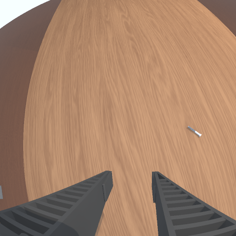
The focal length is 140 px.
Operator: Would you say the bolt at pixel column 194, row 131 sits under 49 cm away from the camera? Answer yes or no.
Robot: yes
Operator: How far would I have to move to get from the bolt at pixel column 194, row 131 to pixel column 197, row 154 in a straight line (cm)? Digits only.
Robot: 3.7
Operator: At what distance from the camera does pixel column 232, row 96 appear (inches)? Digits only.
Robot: 8.5
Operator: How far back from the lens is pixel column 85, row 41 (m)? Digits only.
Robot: 0.329
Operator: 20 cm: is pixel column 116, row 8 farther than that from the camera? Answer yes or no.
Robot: yes
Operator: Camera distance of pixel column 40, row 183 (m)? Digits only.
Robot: 0.214
